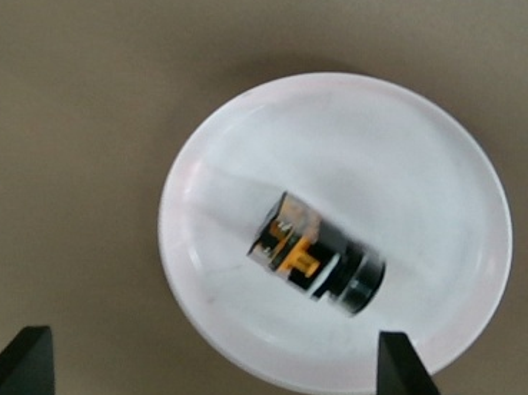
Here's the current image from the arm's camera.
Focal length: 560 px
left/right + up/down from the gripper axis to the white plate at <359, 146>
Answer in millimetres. right 65 millimetres, then up 43 millimetres
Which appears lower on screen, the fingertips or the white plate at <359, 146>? the fingertips
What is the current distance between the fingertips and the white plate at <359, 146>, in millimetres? roughly 150 millimetres
